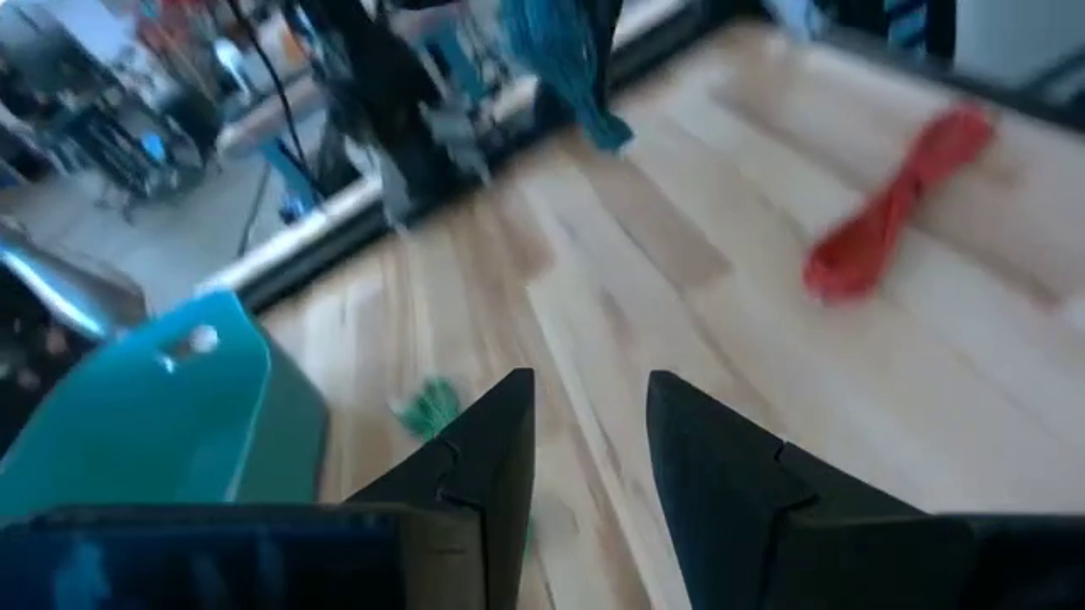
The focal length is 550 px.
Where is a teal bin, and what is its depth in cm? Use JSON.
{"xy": [182, 421], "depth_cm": 47.1}
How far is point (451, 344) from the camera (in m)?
0.439
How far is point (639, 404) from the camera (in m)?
0.320
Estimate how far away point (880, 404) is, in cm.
25.7
